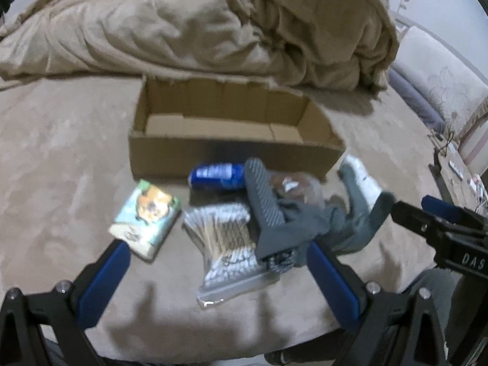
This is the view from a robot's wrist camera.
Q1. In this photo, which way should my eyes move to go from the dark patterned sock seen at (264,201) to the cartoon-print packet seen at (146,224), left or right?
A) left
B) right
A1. A

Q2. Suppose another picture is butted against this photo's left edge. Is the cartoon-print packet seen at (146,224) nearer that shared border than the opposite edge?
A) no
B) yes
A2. B

